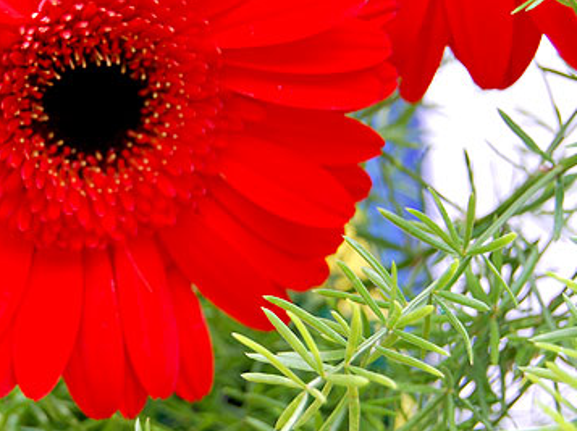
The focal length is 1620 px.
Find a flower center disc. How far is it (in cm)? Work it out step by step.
Pixel: (99, 120)
Edges: (25, 233), (176, 4)
Size in the image = sqrt((176 - 25)^2 + (233 - 4)^2) = 274 px
Actual size: about 4.1 cm
Depth = focal length * actual size / size in the image = 1620 * 4.1 / 274 = 24.2 cm
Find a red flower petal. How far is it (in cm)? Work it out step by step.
Pixel: (99, 343)
Edges: (97, 418), (101, 251)
Size in the image = sqrt((101 - 97)^2 + (418 - 251)^2) = 167 px
Actual size: about 2.4 cm
Depth = focal length * actual size / size in the image = 1620 * 2.4 / 167 = 23.3 cm
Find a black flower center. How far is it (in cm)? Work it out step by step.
Pixel: (94, 108)
Edges: (47, 115), (144, 99)
Size in the image = sqrt((144 - 47)^2 + (115 - 99)^2) = 98 px
Actual size: about 1.5 cm
Depth = focal length * actual size / size in the image = 1620 * 1.5 / 98 = 24.8 cm
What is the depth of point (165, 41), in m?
0.238
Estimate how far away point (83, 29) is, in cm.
23.4
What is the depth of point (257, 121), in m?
0.236
